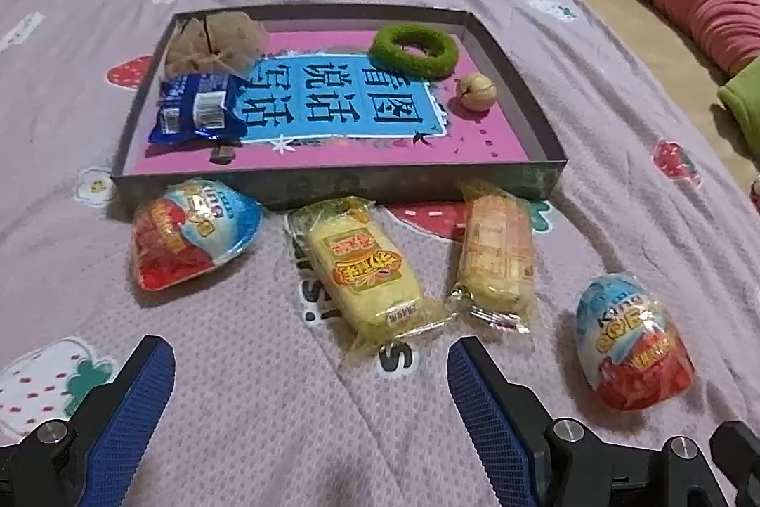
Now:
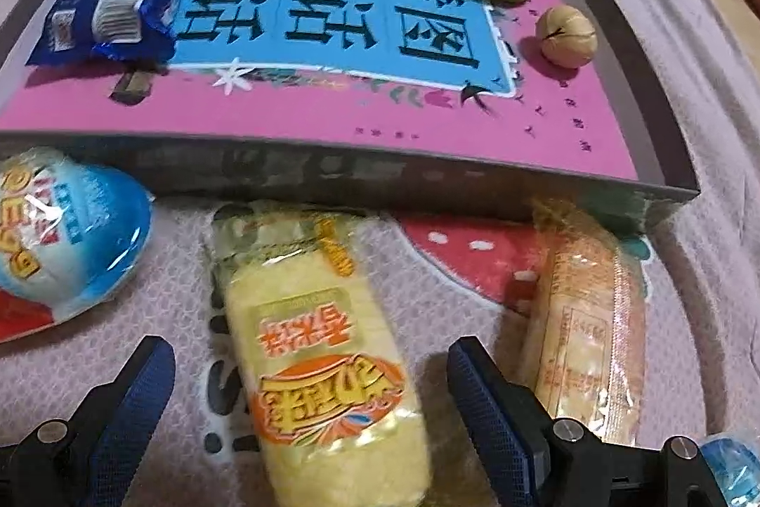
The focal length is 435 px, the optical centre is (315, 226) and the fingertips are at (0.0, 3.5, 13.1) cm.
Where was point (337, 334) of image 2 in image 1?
[367, 244]
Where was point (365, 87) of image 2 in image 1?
[358, 142]
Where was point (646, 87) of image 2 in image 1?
[533, 113]
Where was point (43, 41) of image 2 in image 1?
[157, 127]
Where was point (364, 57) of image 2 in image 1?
[355, 126]
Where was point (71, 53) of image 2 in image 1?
[179, 135]
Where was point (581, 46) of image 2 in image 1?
[485, 96]
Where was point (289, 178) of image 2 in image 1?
[325, 191]
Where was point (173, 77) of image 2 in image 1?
[246, 148]
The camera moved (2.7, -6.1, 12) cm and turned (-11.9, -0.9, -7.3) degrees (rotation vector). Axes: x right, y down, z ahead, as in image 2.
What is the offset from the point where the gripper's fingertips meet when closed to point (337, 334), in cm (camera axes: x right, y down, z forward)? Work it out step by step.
In image 1: (367, 244)
Lens distortion: small
With the camera's turn undone = (367, 244) rotated by (11.9, 0.9, 7.3) degrees = (378, 160)
Parallax in y = 160 - 334 = -174 px
Pixels from centre = 160 - 226 = -66 px
Depth = (focal length * move down - pixels from centre * move ahead) / parallax = (435 * (-6.1) - (-66) * 12) / (-174) = (-2653.5 - (-792)) / (-174) = -1861.5 / (-174) = 10.7 cm
Right of the camera = (x - centre x) * depth / focal length = (337 - 315) * 10.7 / 435 = 0.5 cm
Down from the camera = (y - centre y) * depth / focal length = (334 - 226) * 10.7 / 435 = 2.7 cm
Offset = (right, down, depth) - fingertips = (0.5, 2.7, 10.7) - (0.0, 3.5, 13.1) = (0.5, -0.8, -2.4) cm
Between the fingers? maybe
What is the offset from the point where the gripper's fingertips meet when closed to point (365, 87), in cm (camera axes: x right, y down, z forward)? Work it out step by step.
In image 1: (358, 142)
Lens distortion: too large to triangulate
Depth by eye ≈ 17.0 cm
Right of the camera ≈ 2.0 cm
Down from the camera ≈ -5.7 cm
Offset = (right, down, depth) - fingertips = (2.0, -5.7, 17.0) - (0.0, 3.5, 13.1) = (2.0, -9.2, 3.9) cm
Between the fingers? no
